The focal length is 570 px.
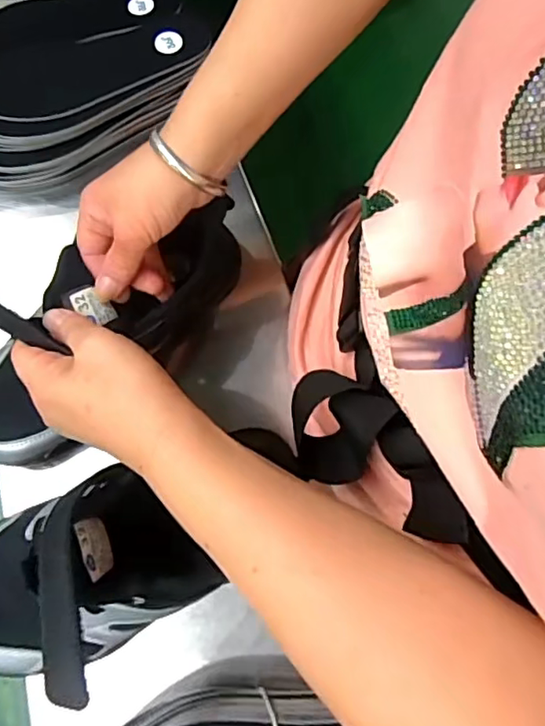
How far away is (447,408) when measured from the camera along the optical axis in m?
0.25

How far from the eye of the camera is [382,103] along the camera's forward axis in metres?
0.63

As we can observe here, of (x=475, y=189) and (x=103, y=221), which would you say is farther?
(x=103, y=221)

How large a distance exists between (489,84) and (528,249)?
56 millimetres

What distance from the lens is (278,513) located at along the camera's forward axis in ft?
0.86

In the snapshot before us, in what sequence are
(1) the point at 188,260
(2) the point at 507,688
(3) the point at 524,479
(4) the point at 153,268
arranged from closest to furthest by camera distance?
(3) the point at 524,479 < (2) the point at 507,688 < (4) the point at 153,268 < (1) the point at 188,260

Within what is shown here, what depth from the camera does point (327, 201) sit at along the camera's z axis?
683mm

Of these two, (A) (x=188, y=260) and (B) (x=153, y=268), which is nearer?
(B) (x=153, y=268)

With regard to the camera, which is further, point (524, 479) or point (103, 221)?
point (103, 221)

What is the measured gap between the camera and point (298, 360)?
37.4 cm

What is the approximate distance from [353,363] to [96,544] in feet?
0.53

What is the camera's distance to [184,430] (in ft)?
0.90

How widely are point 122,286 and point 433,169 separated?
19.1 cm

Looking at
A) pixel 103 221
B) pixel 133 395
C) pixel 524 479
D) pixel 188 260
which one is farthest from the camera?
pixel 188 260

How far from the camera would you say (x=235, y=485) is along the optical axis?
0.27m

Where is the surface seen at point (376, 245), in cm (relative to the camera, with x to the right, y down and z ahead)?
(4.5, -5.5, 25.5)

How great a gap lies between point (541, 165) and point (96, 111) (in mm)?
344

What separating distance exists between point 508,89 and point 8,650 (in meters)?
0.36

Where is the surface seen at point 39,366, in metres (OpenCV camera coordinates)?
(-0.122, -0.001, 0.295)

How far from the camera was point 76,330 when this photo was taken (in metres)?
0.30

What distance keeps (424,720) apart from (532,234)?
163 mm

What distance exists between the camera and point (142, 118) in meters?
0.44

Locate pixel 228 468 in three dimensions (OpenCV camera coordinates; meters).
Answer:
(-0.022, 0.042, 0.272)
